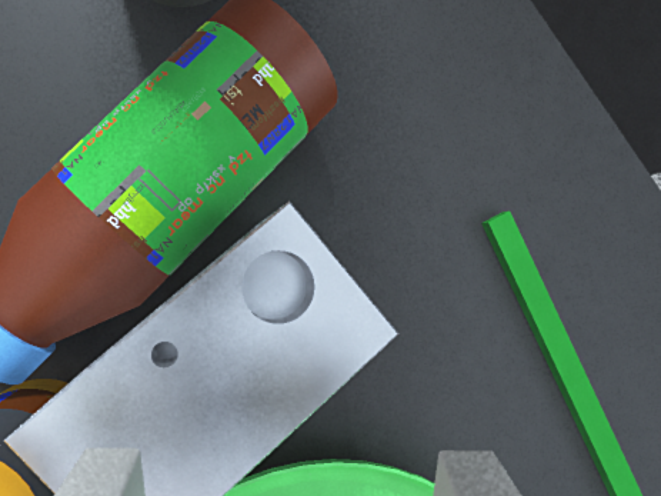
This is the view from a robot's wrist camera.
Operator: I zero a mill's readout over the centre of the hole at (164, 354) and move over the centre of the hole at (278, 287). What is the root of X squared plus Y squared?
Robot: roughly 1.2 inches
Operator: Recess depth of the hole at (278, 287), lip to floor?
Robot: roughly 0.4 inches
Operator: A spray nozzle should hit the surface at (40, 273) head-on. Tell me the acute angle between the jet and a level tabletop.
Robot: roughly 67 degrees
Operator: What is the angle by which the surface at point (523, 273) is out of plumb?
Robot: roughly 89 degrees
